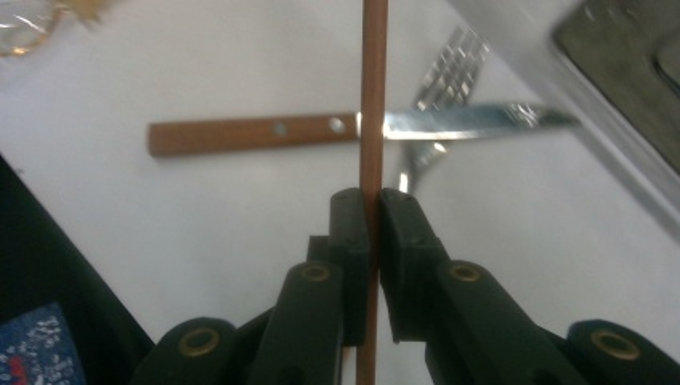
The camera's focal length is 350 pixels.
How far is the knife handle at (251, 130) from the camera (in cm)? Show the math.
Actual span: about 1.3 cm
Endpoints: (251, 120), (253, 148)
Apparent span = sqrt((253 - 251)^2 + (148 - 120)^2) = 28 px
Distance from the camera = focal length * actual span / apparent span = 350 * 1.3 / 28 = 16.2 cm
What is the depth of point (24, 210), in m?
0.169
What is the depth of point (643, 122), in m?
0.164
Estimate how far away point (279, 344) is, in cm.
5.1
